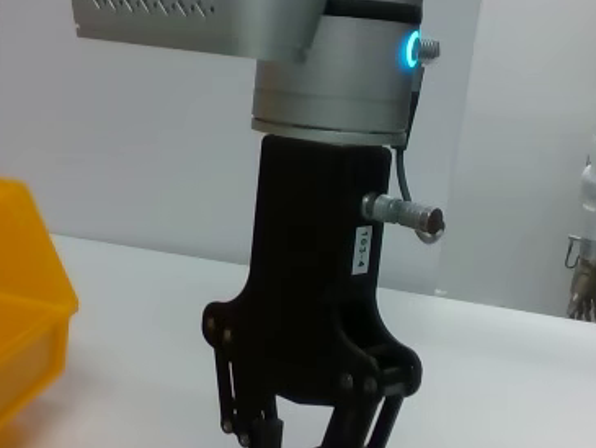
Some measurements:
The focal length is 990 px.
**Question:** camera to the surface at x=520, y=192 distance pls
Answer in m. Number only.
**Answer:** 2.579

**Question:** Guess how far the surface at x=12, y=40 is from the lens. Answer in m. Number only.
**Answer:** 0.820

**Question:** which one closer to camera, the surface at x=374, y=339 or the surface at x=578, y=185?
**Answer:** surface at x=374, y=339

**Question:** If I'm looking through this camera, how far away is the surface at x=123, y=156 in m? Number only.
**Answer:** 0.837

